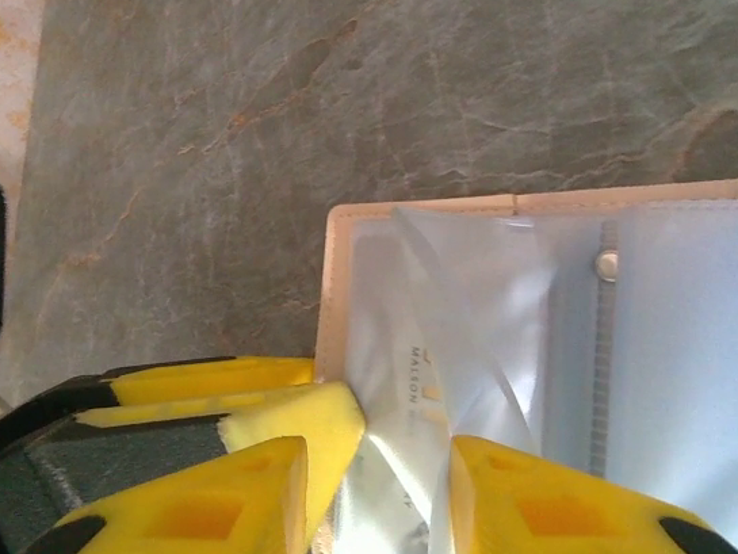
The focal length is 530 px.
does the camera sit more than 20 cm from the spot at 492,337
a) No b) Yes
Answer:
a)
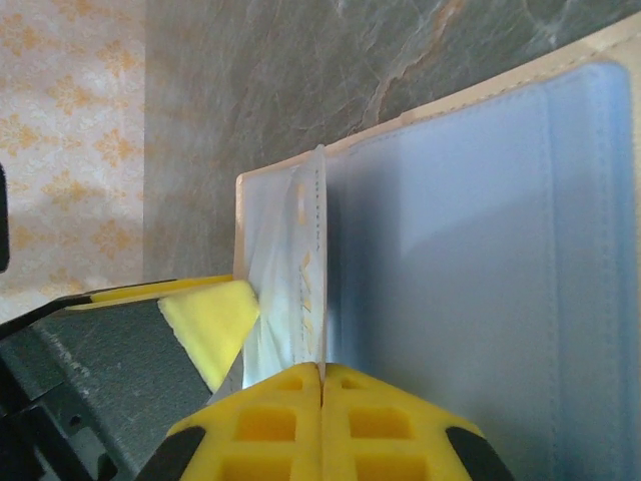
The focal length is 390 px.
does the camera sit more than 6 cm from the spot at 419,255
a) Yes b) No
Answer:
a)
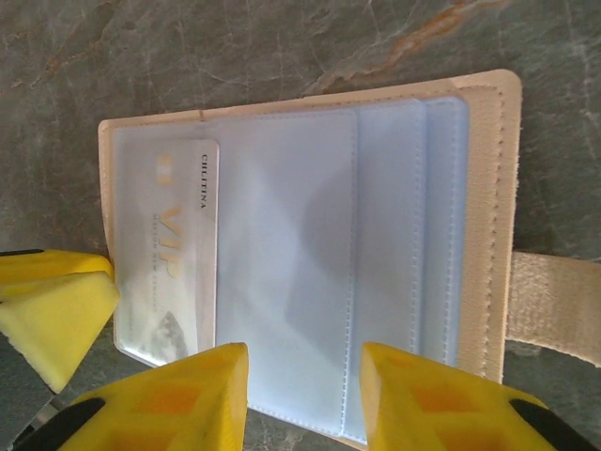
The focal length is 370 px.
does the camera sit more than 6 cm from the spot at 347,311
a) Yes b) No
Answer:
a)
